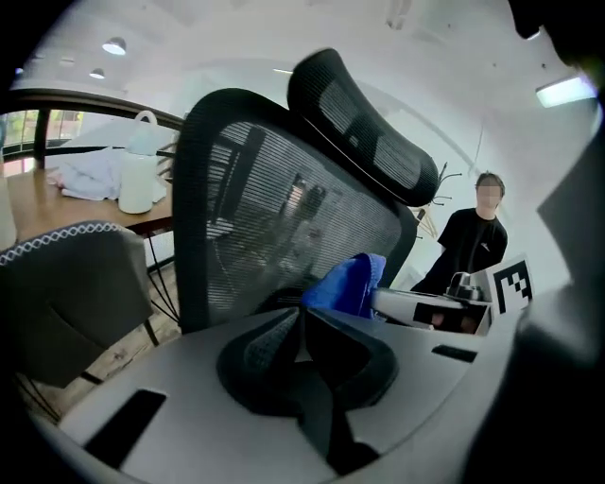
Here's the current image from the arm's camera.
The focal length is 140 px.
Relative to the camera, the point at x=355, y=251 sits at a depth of 12 inches.
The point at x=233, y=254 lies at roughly 7 inches from the camera.
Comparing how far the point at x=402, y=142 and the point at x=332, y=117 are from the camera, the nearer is the point at x=332, y=117.
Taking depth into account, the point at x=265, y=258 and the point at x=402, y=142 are 14 inches apart.
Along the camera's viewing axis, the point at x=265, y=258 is 8 inches out.
